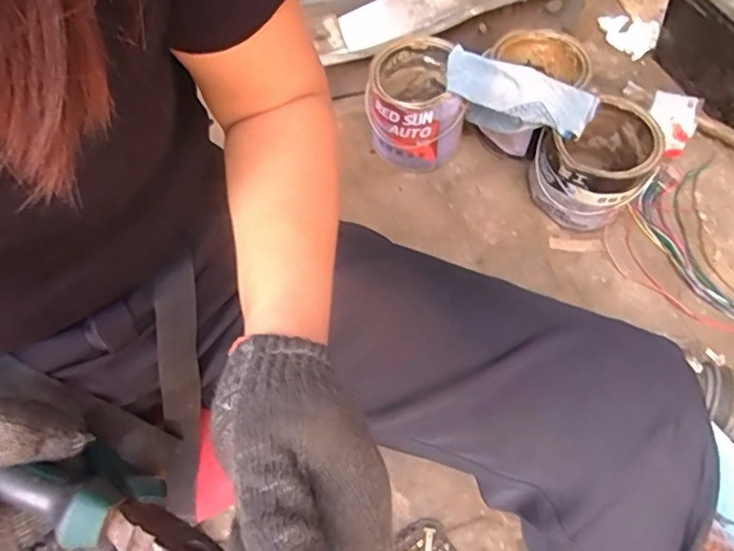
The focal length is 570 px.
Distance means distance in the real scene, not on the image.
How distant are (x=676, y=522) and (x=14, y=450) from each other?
1.258 feet

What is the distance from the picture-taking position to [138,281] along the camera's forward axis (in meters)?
0.402

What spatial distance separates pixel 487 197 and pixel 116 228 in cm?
71.2

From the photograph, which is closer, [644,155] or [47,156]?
[47,156]

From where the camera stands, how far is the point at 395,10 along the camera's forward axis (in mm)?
1102

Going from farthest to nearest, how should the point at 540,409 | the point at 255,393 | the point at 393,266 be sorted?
the point at 393,266, the point at 540,409, the point at 255,393

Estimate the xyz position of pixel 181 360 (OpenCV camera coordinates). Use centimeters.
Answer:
(-14.5, 6.6, 44.6)

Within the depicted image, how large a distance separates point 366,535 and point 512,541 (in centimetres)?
58.2

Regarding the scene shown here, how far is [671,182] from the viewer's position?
3.149 ft

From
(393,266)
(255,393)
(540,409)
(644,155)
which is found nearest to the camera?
(255,393)

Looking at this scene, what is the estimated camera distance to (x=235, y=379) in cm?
23.7

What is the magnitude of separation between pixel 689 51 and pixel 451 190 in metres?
0.516

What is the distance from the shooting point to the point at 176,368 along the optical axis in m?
0.447

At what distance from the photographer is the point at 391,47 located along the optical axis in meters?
0.938

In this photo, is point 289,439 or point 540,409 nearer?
point 289,439

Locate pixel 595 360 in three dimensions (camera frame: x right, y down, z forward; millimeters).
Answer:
(156, 58, 385)

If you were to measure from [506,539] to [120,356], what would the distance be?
0.525 meters

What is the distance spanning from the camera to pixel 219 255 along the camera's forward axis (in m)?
0.427

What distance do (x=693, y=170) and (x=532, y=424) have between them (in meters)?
0.791

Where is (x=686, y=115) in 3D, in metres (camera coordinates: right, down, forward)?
(0.527, -0.263, 0.917)

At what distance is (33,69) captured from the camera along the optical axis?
181 mm

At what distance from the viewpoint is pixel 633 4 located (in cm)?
119.6

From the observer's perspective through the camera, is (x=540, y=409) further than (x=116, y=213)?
Yes
